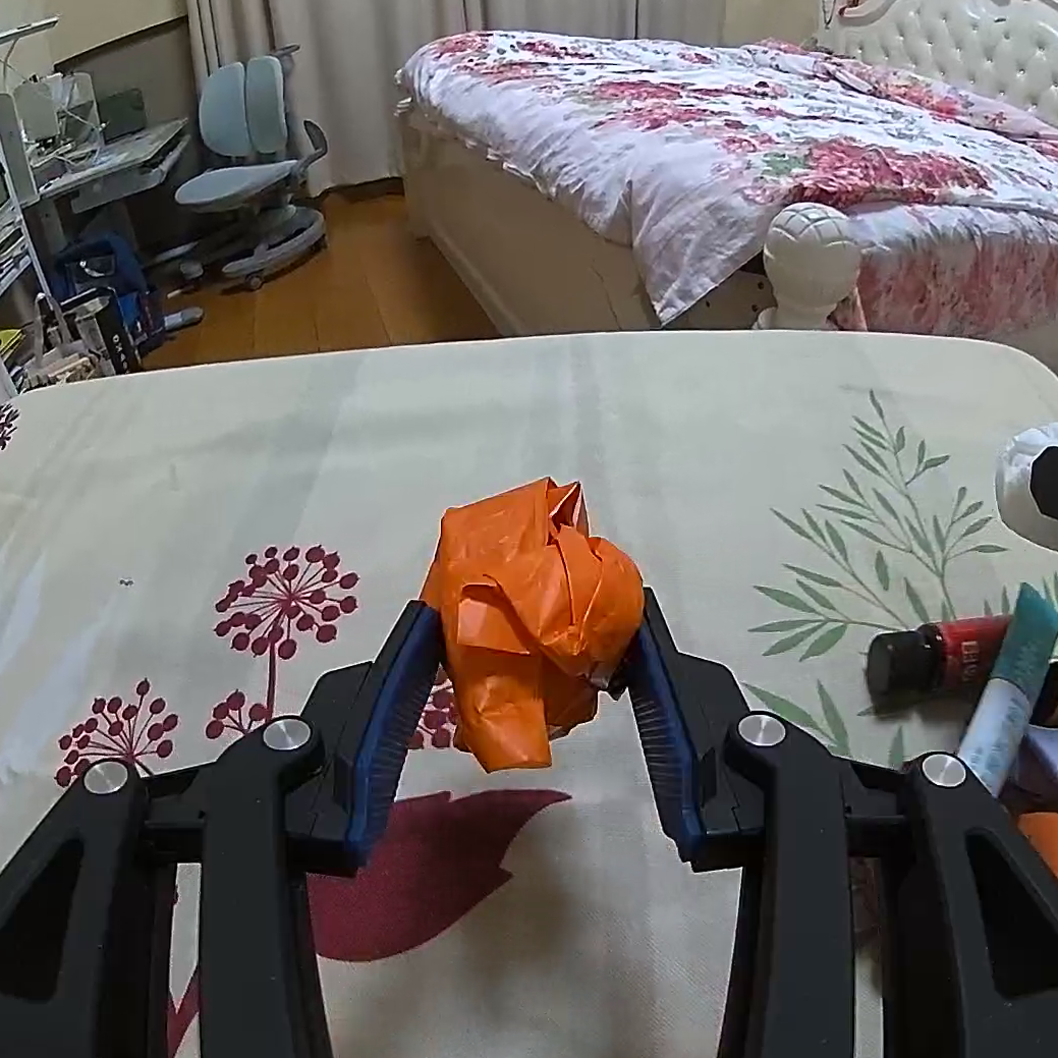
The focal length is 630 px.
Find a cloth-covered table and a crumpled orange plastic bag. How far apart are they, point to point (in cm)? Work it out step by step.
Cloth-covered table: at (214, 509), depth ≈ 25.3 cm
Crumpled orange plastic bag: at (535, 625), depth ≈ 9.5 cm
Offset across the image ≈ 13.8 cm
Depth offset = 25.3 − 9.5 = 15.8 cm
Distance = √(offset across the image² + depth offset²) = √(13.8² + 15.8²) = 21.0 cm
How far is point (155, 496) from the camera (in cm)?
26.1
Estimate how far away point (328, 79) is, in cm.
216.5
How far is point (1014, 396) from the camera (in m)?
0.287
